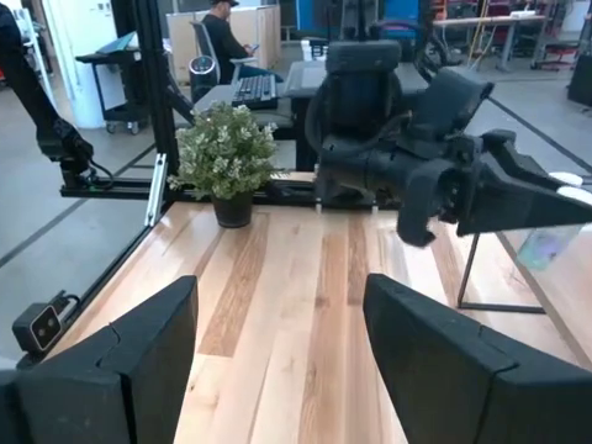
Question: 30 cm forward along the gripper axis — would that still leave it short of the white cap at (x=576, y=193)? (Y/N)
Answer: N.

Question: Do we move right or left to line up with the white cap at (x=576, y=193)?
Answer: I'd say right.

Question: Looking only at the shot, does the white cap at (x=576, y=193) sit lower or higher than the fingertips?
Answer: The white cap at (x=576, y=193) is higher in the shot.

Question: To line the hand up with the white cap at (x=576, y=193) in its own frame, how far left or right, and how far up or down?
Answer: It's 22.4 cm to the right and 2.3 cm down in the gripper's frame.

